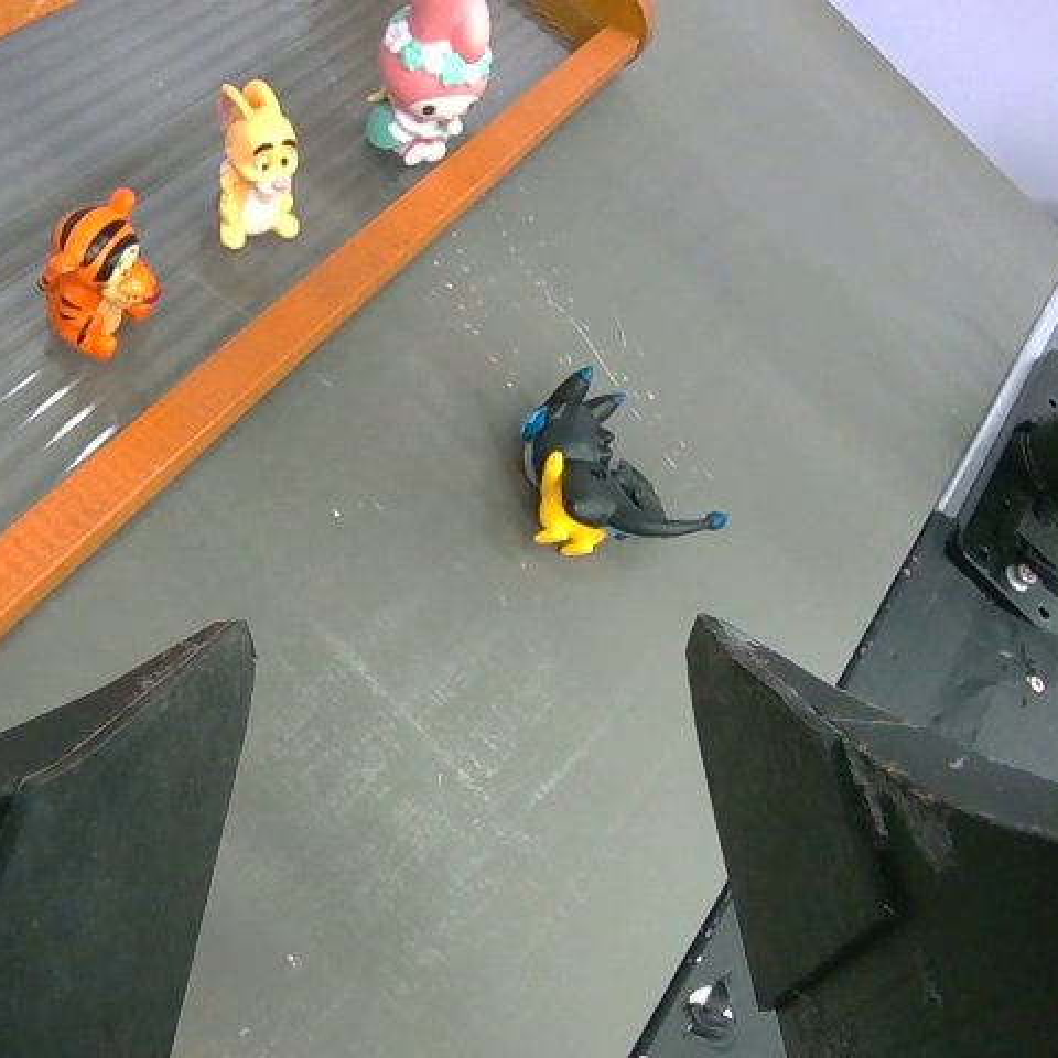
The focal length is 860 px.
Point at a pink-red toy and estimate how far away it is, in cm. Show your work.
Location: (437, 56)
Opposite edges: (380, 71), (485, 89)
Size in the image = √((485 - 380)² + (89 - 71)²) = 107 px
True size ≈ 4.0 cm
Distance = focal length × true size / size in the image = 860 × 4.0 / 107 = 32.1 cm
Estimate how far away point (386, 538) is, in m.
0.309
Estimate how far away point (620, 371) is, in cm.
38.5
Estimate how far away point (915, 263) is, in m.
0.512
